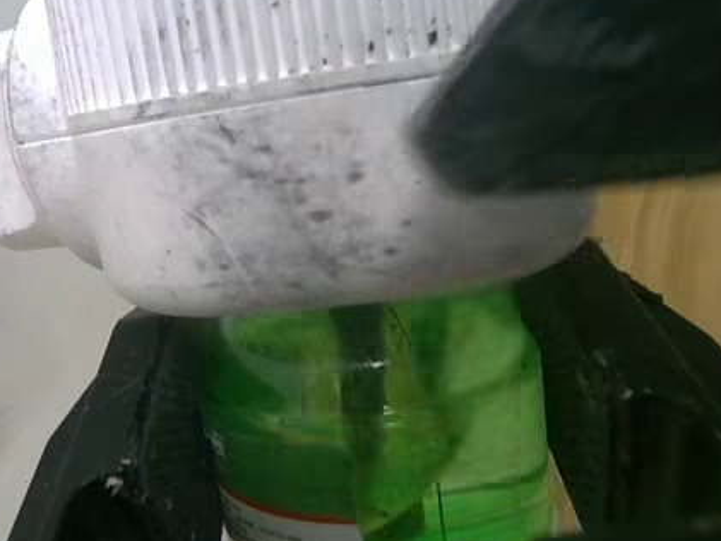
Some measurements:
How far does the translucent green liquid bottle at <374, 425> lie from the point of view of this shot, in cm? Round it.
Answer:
7
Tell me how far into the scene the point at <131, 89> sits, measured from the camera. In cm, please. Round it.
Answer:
6
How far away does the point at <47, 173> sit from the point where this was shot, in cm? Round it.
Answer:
6
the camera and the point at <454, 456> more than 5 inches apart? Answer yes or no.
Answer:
no
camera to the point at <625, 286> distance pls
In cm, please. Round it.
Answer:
8
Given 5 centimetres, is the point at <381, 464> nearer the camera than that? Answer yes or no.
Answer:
no
